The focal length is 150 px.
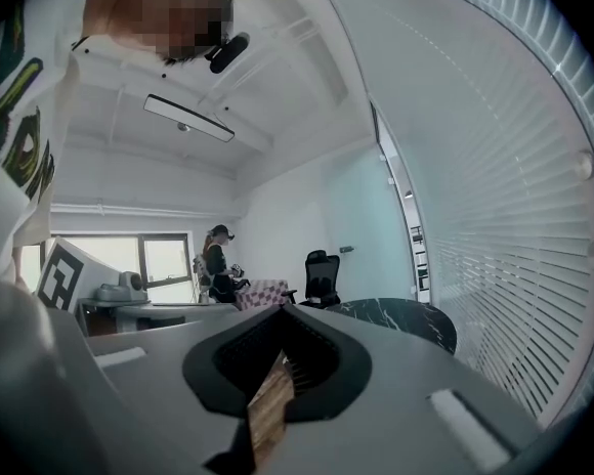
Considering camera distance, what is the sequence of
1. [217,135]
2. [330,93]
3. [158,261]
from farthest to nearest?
[158,261]
[330,93]
[217,135]

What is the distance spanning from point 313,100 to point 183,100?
2.096 meters

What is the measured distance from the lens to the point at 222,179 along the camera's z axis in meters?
3.195

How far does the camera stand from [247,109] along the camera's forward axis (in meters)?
2.024

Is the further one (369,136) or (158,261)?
(158,261)

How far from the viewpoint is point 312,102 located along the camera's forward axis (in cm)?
219.6

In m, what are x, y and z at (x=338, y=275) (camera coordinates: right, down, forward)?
(0.603, 0.558, 2.198)

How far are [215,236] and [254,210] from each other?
1.509 m

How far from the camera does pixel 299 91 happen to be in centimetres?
192.9

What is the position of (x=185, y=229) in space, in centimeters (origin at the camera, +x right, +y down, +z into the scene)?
(-218.8, -13.3, 262.4)

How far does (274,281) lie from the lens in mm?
2097

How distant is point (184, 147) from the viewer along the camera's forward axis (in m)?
2.239

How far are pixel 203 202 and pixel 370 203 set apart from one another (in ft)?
9.750

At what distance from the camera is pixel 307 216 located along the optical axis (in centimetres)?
244.3

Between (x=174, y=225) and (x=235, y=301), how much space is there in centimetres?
200.4

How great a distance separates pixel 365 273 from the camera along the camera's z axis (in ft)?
6.599

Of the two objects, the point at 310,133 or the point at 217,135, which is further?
the point at 310,133

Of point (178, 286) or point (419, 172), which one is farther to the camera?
point (178, 286)

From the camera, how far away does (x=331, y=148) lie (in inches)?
86.96

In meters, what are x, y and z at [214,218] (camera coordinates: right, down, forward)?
(-1.749, -0.394, 3.007)

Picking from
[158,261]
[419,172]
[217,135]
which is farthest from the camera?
[158,261]

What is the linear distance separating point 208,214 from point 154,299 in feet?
6.219

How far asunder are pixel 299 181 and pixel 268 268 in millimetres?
1690
